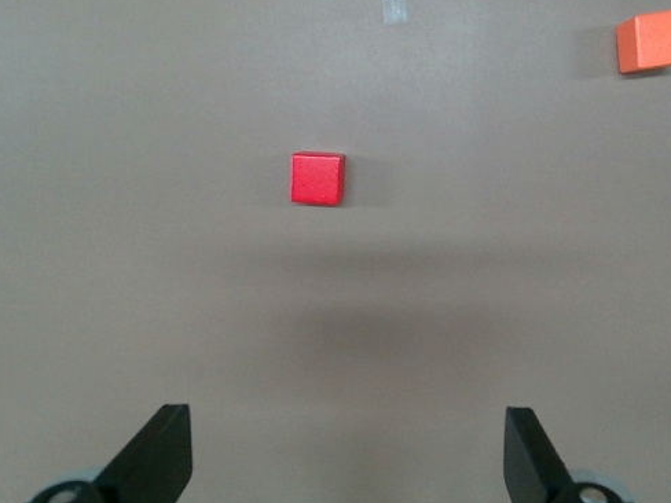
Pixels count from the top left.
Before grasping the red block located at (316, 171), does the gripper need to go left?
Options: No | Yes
Yes
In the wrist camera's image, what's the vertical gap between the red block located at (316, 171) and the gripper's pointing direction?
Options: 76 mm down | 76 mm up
76 mm up
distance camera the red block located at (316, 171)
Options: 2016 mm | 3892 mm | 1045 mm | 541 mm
541 mm
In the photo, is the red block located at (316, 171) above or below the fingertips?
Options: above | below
above
